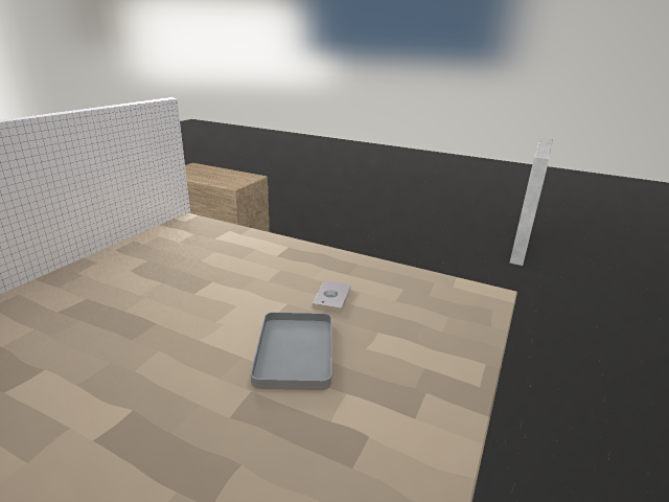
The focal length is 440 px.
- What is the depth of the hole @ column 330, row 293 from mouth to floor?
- 1 cm
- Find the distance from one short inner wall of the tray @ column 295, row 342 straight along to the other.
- 15 cm
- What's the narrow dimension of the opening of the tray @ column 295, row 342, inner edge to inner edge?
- 11 cm
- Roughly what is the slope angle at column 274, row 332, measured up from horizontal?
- 0°
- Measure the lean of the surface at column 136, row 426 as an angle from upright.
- 90°
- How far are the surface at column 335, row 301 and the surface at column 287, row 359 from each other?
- 16 cm
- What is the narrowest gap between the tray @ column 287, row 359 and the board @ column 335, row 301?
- 3 cm
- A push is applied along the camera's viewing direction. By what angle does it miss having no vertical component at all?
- 26°
